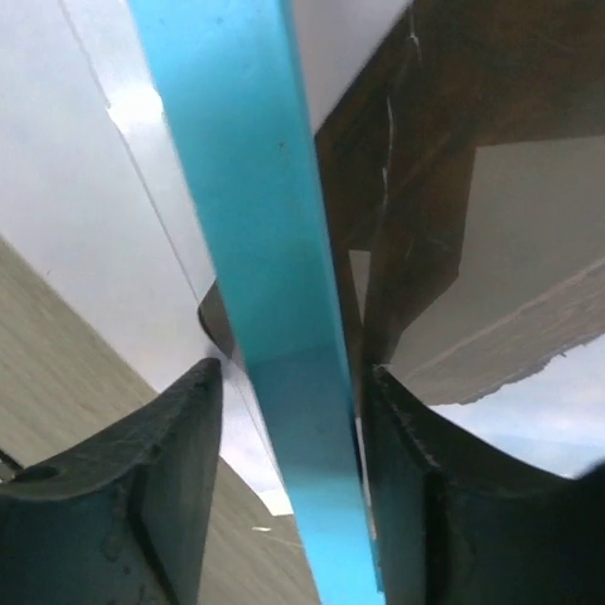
Laterally, the blue bar at (219,43) lies away from the gripper tips by 0.9 centimetres left.
